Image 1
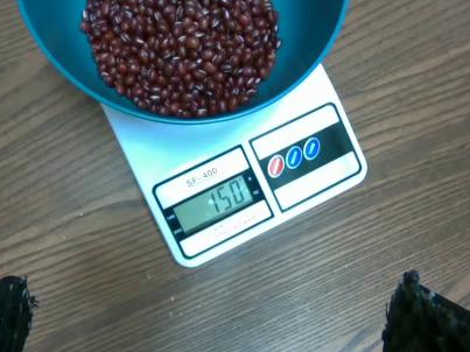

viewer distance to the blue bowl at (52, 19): 19.4cm.
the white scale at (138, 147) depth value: 25.0cm.
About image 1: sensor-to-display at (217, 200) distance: 26.0cm.
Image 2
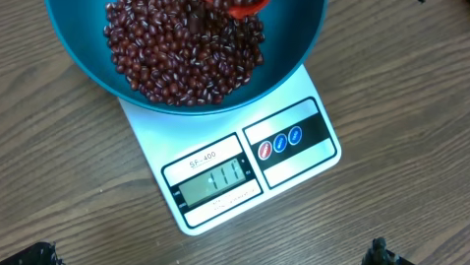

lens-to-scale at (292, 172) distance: 27.1cm.
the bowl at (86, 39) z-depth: 21.0cm.
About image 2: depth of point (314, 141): 27.6cm.
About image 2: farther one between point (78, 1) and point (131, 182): Point (131, 182).
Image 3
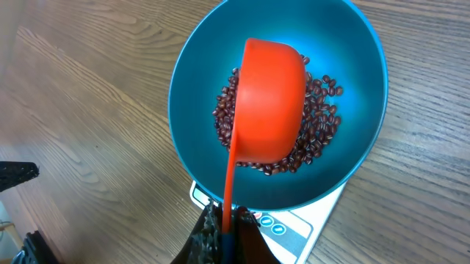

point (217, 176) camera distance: 20.9cm.
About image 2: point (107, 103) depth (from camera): 27.1cm.
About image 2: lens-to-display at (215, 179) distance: 25.7cm.
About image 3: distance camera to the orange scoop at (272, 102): 10.7cm.
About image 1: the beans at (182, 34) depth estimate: 22.0cm.
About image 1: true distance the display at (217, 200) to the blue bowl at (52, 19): 14.7cm.
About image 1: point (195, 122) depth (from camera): 18.1cm.
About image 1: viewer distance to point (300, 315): 27.9cm.
